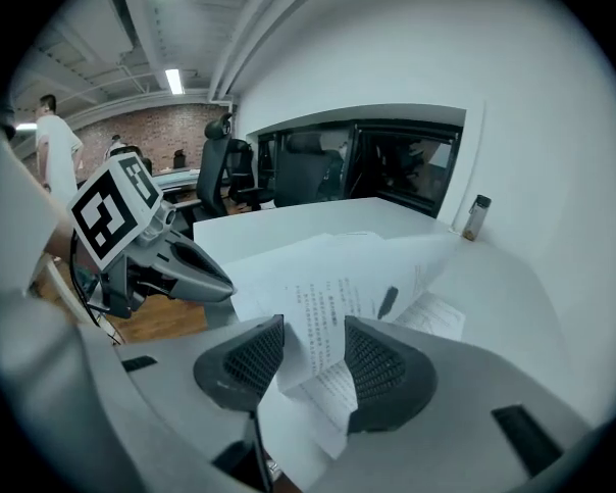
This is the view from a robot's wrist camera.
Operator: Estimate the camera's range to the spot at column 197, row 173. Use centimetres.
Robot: about 129.6 centimetres
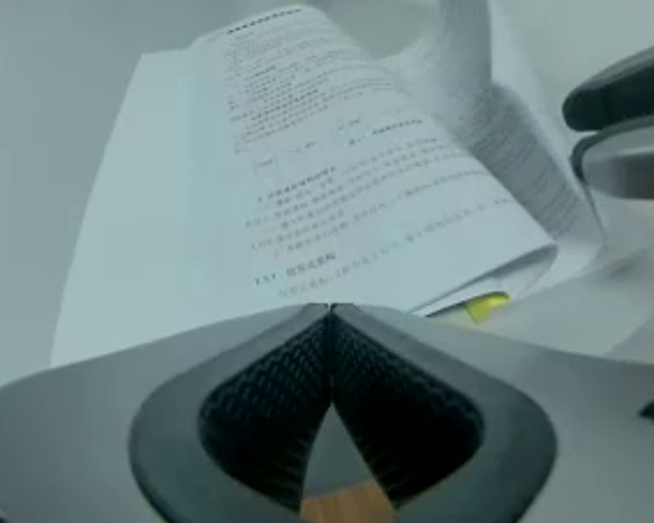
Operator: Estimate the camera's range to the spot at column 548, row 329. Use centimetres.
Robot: about 16.1 centimetres
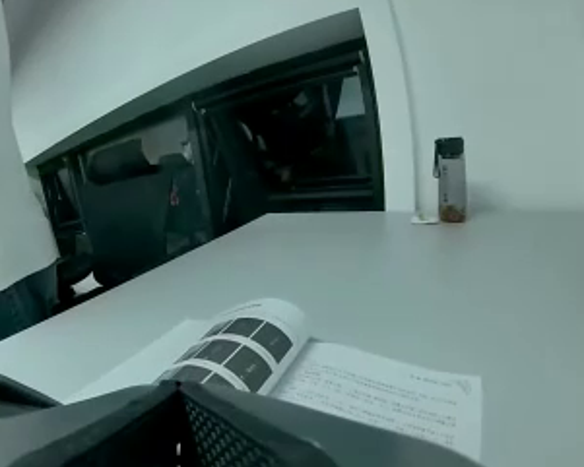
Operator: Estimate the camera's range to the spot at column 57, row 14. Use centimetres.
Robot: about 127.4 centimetres
